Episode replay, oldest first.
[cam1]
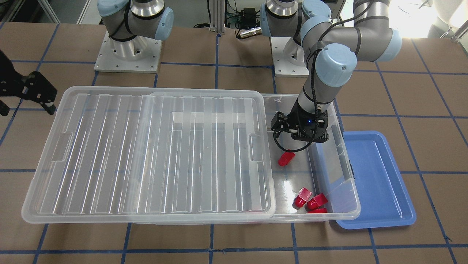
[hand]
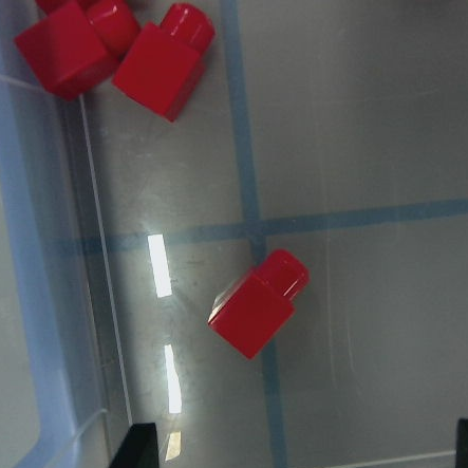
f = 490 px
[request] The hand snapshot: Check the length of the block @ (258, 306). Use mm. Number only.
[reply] 59
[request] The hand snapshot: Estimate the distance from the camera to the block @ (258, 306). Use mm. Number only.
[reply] 259
